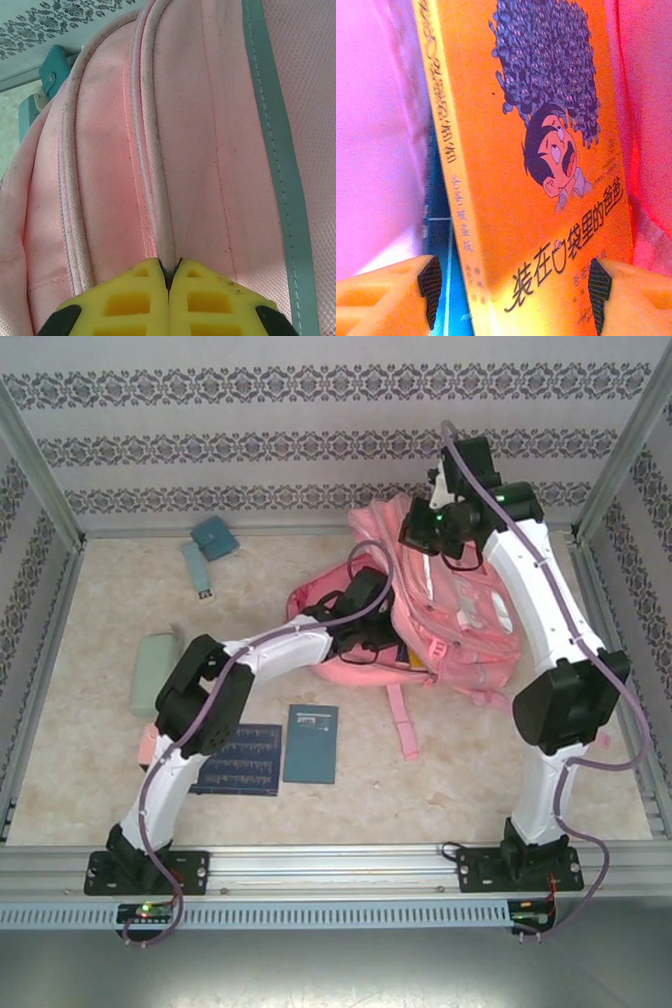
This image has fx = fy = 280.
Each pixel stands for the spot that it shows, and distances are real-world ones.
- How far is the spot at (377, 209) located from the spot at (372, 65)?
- 7.1 centimeters
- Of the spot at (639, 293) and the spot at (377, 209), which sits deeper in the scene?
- the spot at (377, 209)
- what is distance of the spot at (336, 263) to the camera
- 12.4 centimeters
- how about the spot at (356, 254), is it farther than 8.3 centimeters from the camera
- yes
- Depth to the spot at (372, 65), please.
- 13.7 centimeters
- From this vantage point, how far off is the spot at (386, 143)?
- 14.0 centimeters
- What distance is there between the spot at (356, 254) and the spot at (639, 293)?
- 12.0 centimeters
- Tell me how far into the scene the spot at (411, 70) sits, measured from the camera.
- 14.9 centimeters
